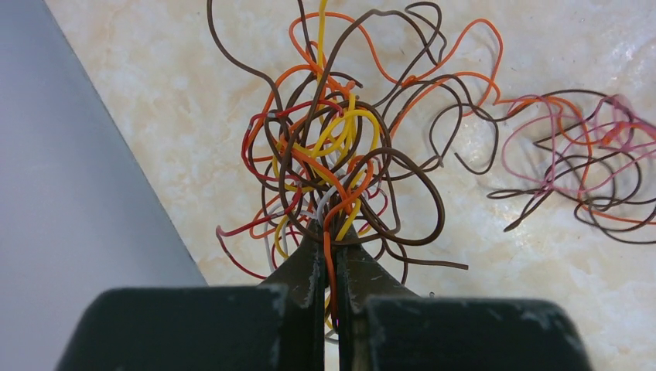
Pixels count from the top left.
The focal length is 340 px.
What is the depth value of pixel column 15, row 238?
0.260 m
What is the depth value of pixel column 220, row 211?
0.311 m
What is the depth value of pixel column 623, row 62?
0.203 m
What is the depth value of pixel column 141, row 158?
0.322 m
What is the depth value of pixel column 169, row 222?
0.335 m
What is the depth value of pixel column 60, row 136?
0.321 m
